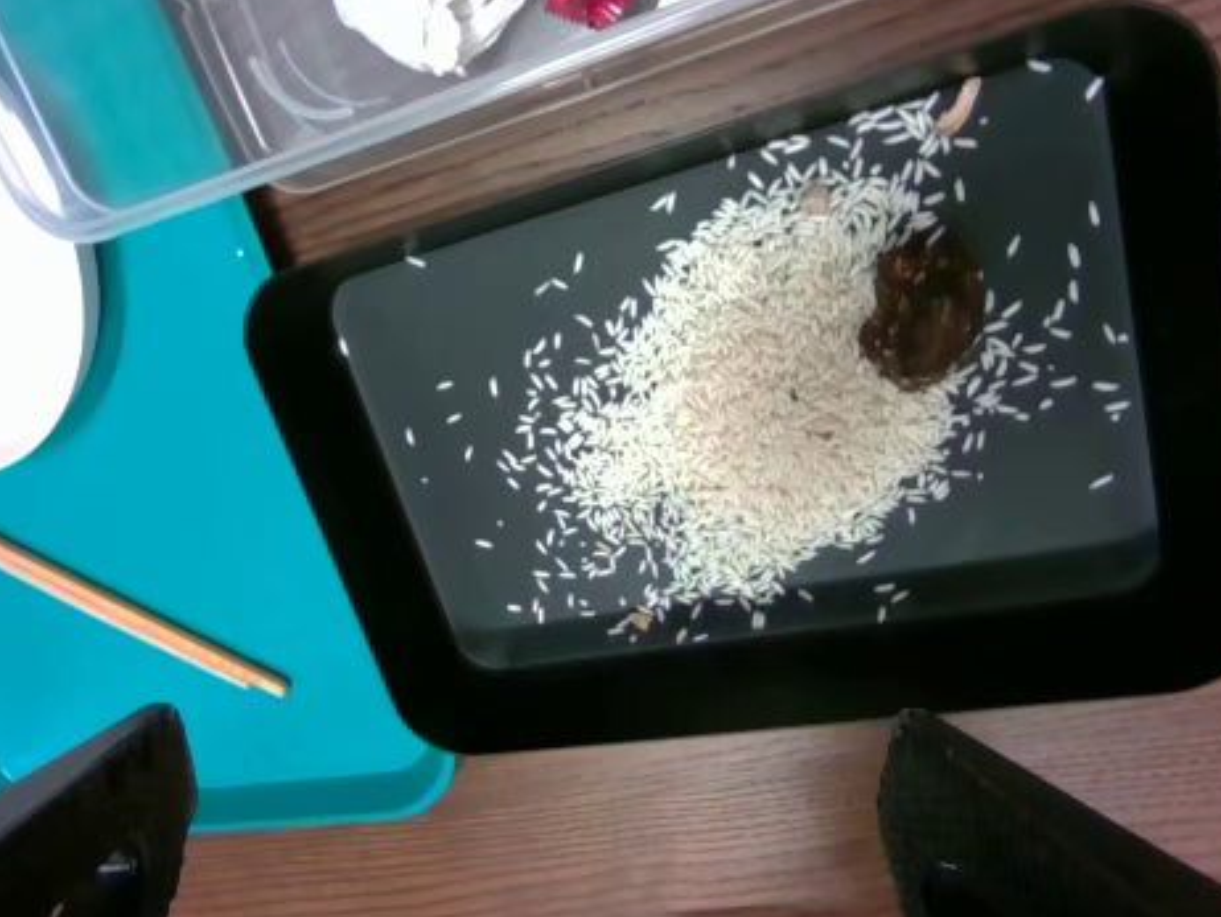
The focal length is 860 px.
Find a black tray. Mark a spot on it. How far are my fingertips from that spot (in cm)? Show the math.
Where the fingertips would meet: at (530, 755), depth ≈ 9.5 cm
Black tray: at (1124, 614), depth ≈ 27.3 cm
Ahead = object depth − fingertip depth = 27.3 − 9.5 = 17.8 cm
Right of the fingertips ≈ 19.0 cm
Down from the fingertips ≈ 2.1 cm
Distance = √(ahead² + right² + down²) = √(17.8² + 19.0² + 2.1²) = 26.1 cm
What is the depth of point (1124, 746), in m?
0.292
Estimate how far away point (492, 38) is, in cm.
24.8
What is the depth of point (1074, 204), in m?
0.240
